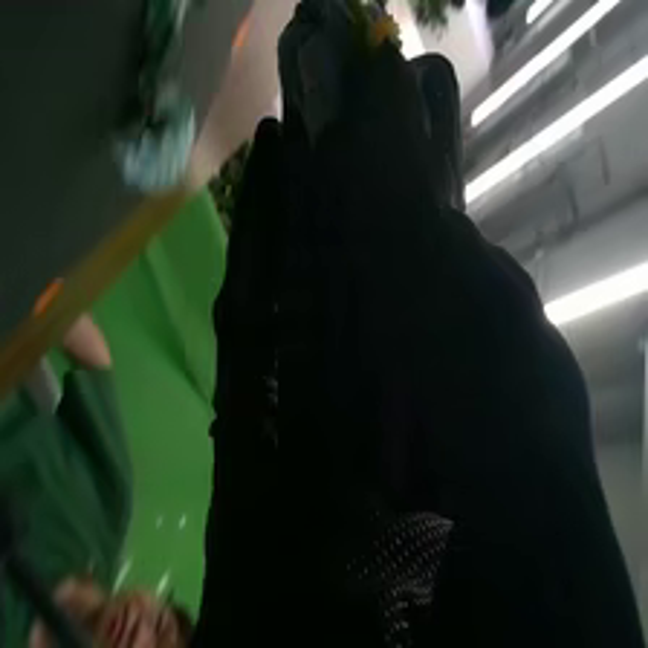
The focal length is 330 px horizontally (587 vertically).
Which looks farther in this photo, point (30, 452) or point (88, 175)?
point (30, 452)

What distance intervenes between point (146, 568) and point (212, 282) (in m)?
0.718

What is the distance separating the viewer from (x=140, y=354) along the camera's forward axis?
1.233m

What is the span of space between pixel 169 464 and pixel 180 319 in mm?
338

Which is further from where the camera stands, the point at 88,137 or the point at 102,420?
the point at 102,420

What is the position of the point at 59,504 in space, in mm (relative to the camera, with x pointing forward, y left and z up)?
(764, 631, -243)

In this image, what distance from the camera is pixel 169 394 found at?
1288 millimetres

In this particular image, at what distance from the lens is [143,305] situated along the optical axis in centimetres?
126.9

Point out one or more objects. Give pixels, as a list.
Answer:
- pale blue flower (157, 146)
- small yellow flower (380, 27)

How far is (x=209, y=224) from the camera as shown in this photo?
5.111 ft

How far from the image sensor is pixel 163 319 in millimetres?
1318

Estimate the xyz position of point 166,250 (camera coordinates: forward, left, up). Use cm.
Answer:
(137.1, 67.7, 17.0)

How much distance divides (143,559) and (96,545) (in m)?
0.357

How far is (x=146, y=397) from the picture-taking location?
1.223m

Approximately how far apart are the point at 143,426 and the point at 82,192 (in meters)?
1.139

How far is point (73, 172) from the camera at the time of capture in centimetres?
19.7

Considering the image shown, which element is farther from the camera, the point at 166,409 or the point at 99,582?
the point at 166,409

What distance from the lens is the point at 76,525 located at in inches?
30.81
